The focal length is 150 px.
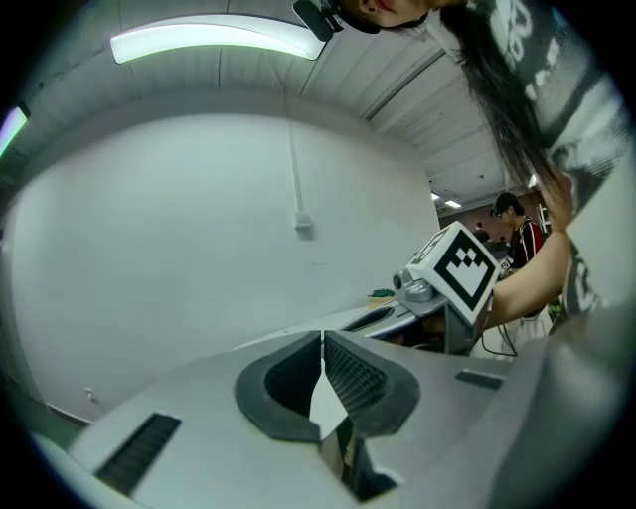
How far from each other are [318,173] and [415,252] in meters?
1.190

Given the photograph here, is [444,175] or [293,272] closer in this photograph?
[293,272]

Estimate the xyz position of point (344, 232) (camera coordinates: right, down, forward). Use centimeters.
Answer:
(17.3, -14.8, 100.2)

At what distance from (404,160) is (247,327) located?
90.52 inches

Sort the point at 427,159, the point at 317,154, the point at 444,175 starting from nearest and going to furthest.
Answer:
the point at 317,154 → the point at 427,159 → the point at 444,175

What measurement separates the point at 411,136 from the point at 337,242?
208.4cm

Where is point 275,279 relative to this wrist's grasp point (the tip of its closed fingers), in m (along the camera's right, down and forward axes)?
(-0.238, 0.086, 0.668)

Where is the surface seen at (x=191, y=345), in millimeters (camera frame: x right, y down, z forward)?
(-640, 461, 548)

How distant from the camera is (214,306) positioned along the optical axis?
631mm

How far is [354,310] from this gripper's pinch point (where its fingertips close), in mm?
864

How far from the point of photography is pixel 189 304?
58.0cm

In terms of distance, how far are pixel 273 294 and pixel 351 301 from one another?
506 mm

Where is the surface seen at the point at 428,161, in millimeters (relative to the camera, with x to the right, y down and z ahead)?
(1948, -1641, 2060)

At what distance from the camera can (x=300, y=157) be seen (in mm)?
931

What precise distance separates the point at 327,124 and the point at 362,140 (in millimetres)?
388

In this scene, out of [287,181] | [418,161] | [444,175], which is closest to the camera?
[287,181]

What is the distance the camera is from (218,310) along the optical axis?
2.090 ft

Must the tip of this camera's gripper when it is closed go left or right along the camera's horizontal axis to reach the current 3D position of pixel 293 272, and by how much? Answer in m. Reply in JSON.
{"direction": "left", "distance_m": 0.148}

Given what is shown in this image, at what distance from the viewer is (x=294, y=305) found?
2.629 ft

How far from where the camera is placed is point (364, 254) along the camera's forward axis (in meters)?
1.054

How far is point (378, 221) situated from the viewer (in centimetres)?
116.2

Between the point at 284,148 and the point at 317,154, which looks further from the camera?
the point at 317,154

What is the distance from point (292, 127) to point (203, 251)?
105.9 centimetres

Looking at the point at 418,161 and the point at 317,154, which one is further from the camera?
the point at 418,161

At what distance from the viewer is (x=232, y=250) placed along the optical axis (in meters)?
0.703

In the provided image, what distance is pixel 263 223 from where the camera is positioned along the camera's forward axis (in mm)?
785

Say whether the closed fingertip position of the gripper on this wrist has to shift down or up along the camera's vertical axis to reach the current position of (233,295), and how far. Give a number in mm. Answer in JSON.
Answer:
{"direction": "down", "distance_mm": 157}
